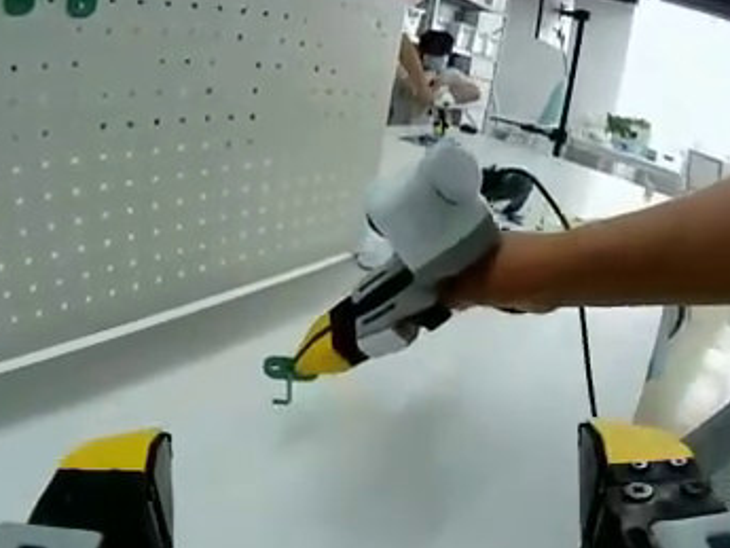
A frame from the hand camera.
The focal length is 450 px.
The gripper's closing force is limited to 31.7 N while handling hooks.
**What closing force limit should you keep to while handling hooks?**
You should keep the closing force to no more than 31.7 N.

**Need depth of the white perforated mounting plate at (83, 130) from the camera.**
approximately 29.0 cm

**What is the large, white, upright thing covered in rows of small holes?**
A pegboard

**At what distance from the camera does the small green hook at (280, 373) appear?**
approximately 34.7 cm

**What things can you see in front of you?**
Pegboard, white table, green hook, hand-held gripper, arm, black cable, people, plant

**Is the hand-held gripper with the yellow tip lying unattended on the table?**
No, a person's hand is holding it.

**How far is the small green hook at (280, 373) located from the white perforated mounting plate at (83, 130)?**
approximately 25.1 cm

